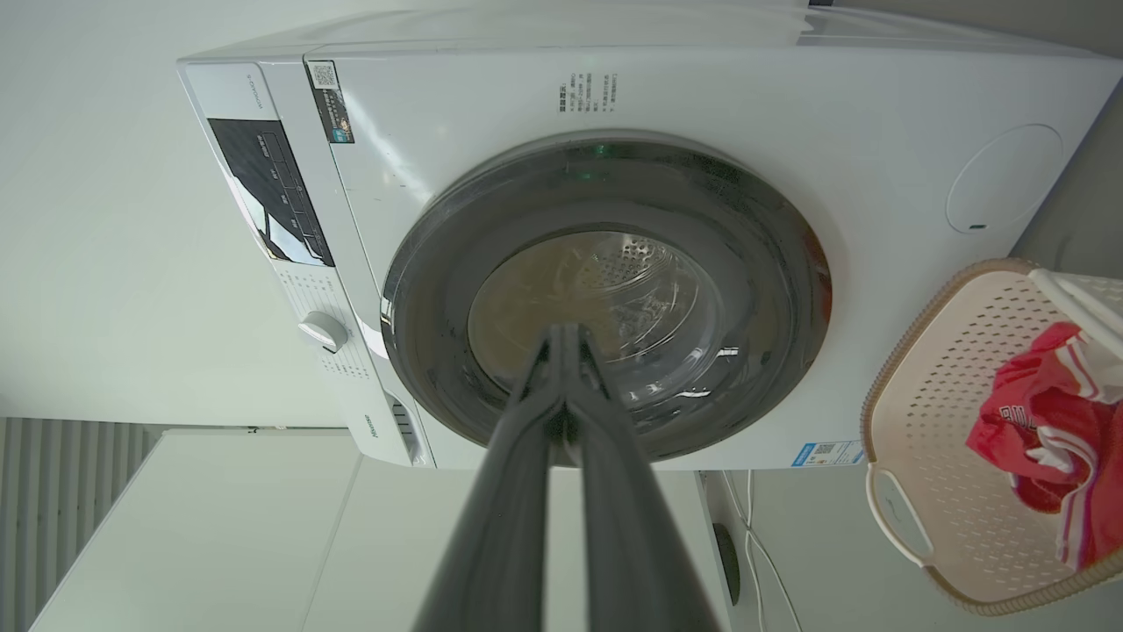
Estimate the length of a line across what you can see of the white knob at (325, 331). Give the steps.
Actual size: about 5.2 cm
Edge pixels: (307, 316), (342, 345)
Size in the image = sqrt((342 - 307)^2 + (345 - 316)^2) = 45 px
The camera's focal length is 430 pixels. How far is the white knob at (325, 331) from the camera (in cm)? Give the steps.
Distance from the camera = focal length * actual size / size in the image = 430 * 5.2 / 45 = 49.7 cm
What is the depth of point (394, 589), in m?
1.18
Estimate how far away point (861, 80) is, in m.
0.35
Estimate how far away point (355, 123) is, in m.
0.37
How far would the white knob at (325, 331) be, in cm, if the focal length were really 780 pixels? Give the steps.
Distance from the camera = focal length * actual size / size in the image = 780 * 5.2 / 45 = 90.1 cm
